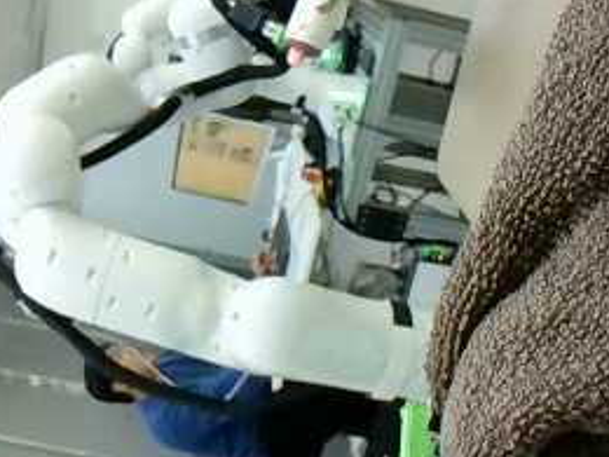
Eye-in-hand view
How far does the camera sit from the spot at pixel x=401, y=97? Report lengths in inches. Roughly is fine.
That's 105 in.
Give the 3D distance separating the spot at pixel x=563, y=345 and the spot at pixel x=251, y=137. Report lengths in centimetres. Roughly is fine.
Straight line: 312 cm.
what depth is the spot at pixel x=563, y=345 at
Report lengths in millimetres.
107 mm from the camera.
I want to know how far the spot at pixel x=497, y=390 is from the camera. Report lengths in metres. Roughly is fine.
I'd estimate 0.11 m.
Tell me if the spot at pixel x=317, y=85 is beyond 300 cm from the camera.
no
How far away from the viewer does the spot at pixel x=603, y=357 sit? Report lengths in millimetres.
Roughly 102 mm from the viewpoint.
